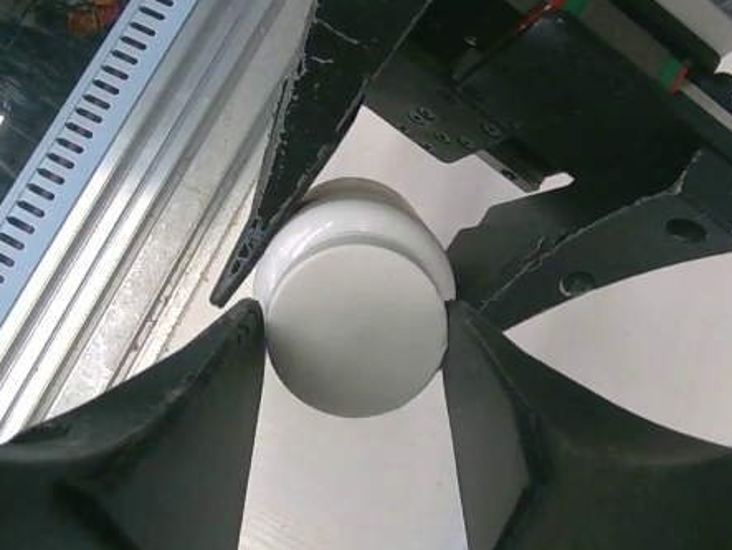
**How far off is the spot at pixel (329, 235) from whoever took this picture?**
Its depth is about 14.6 cm.

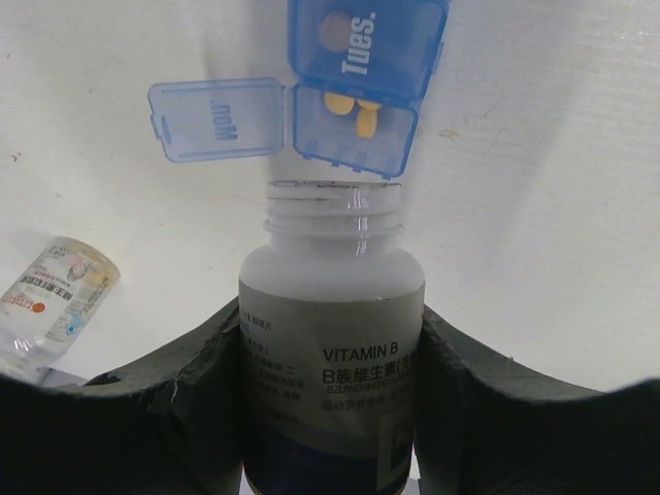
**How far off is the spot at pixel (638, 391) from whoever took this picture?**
Its depth is about 3.6 cm.

